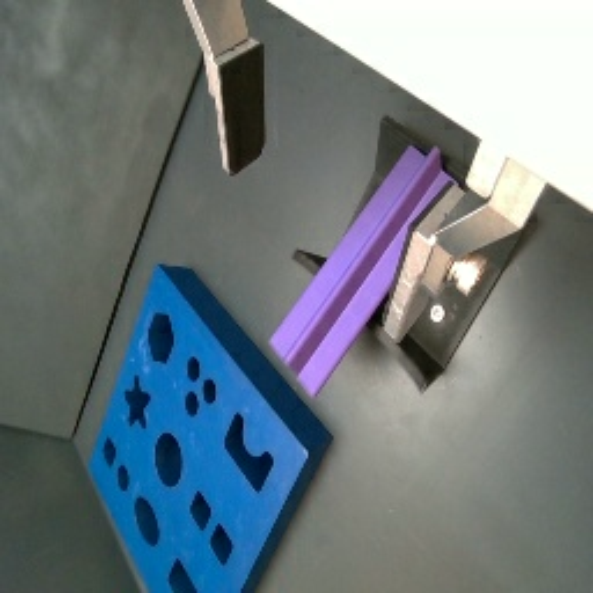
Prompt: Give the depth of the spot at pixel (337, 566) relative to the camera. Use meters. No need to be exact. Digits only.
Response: 0.34

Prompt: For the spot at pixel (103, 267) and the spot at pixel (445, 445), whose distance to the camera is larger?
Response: spot at pixel (103, 267)

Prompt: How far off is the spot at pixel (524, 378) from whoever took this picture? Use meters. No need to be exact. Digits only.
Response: 0.26

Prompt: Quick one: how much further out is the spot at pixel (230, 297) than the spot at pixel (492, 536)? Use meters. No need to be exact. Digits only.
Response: 0.13

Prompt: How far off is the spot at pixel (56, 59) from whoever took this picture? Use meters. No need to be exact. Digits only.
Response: 0.40

